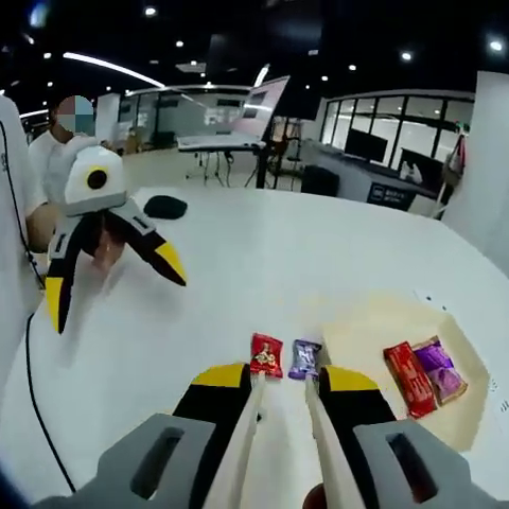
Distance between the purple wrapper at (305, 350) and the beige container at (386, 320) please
11.9 centimeters
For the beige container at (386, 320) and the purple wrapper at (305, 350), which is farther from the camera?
the beige container
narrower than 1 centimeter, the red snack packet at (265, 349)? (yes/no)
no
